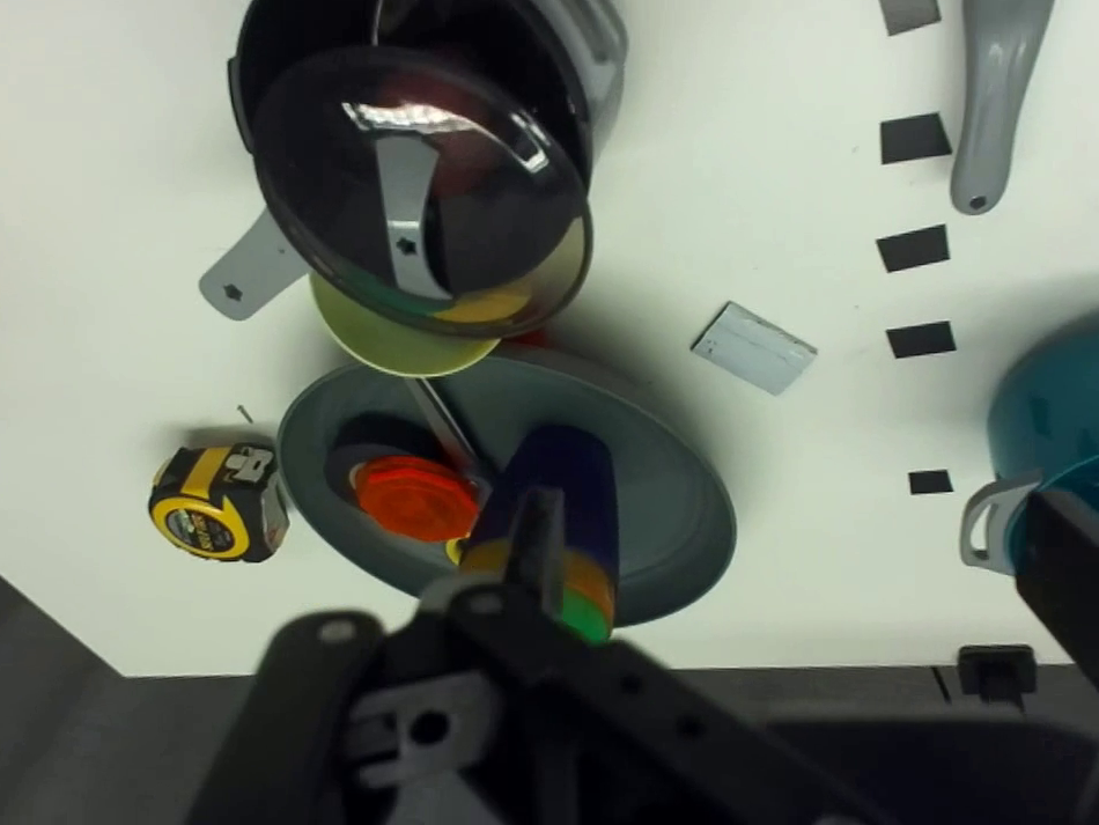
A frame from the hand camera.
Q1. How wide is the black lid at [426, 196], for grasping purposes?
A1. Somewhere near 0.112 m.

